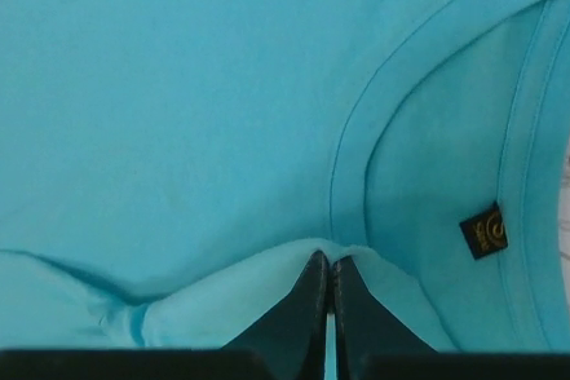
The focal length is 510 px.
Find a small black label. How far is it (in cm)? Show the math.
Position in the image: (484, 230)
Edges: (465, 239), (503, 224)
Apparent span = sqrt((503 - 465)^2 + (239 - 224)^2) = 41 px
Physical span ≈ 1.5 cm
Depth = focal length * physical span / apparent span = 510 * 1.5 / 41 = 18.7 cm
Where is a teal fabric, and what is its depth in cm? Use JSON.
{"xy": [194, 84], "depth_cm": 24.7}
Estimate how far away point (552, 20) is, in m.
0.178
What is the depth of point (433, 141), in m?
0.204
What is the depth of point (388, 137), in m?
0.212
